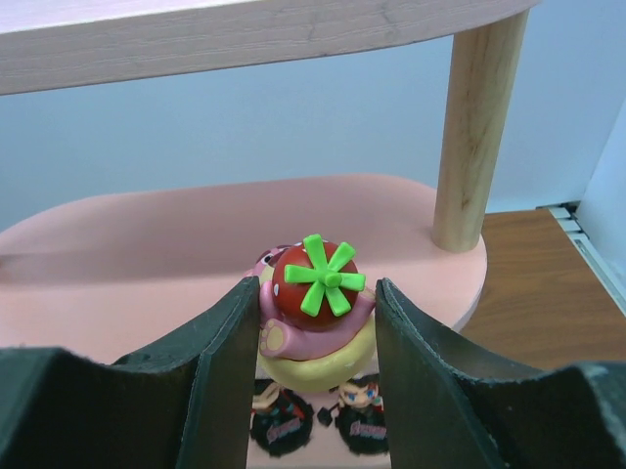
**Question:** Depth difference? the surface at [343, 411] vs. the surface at [17, 37].
**Answer:** by 24.2 cm

**Question:** Depth difference? the surface at [420, 113] vs. the surface at [79, 299].
**Answer:** by 22.5 cm

**Question:** Depth difference? the surface at [503, 214] vs. the surface at [437, 372].
**Answer:** by 49.7 cm

**Question:** How far does the camera sit from the surface at [394, 78]?
**Answer:** That's 45.1 cm.

